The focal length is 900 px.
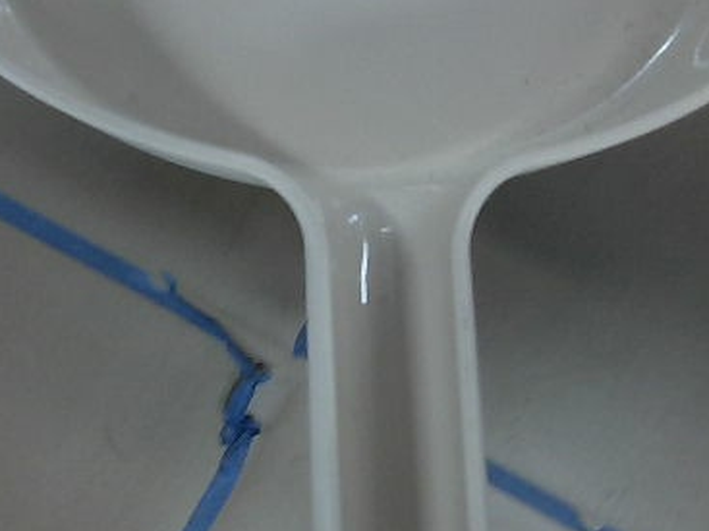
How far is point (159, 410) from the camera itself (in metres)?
0.380

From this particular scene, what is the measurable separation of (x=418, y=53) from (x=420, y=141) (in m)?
0.023

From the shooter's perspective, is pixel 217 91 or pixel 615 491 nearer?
pixel 217 91

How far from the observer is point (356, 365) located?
0.524 feet

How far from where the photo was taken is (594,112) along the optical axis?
0.709 feet

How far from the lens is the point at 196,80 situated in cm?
22.2

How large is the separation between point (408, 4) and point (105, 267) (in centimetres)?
19.8

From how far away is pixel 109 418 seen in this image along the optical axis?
14.87 inches

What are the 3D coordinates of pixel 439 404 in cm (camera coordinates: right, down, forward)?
(1.5, 2.4, 15.7)

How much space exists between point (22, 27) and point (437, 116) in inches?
3.92

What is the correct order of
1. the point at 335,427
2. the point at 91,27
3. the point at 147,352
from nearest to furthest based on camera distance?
the point at 335,427
the point at 91,27
the point at 147,352

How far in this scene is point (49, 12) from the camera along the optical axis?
20.7cm

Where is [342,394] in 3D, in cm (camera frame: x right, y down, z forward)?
(-0.2, 2.3, 15.6)

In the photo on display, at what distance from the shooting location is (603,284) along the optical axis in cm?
39.6

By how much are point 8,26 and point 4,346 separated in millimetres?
207

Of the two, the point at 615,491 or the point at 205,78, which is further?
the point at 615,491

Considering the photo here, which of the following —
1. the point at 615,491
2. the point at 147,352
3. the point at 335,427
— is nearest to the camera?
the point at 335,427

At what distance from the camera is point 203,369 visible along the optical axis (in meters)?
0.380

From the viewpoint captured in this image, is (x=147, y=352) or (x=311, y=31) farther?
(x=147, y=352)

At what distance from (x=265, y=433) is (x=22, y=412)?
0.103 m

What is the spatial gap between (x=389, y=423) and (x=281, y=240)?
8.99 inches

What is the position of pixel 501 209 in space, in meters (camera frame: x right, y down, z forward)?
(0.063, -0.024, 0.389)

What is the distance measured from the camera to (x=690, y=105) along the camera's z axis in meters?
0.182
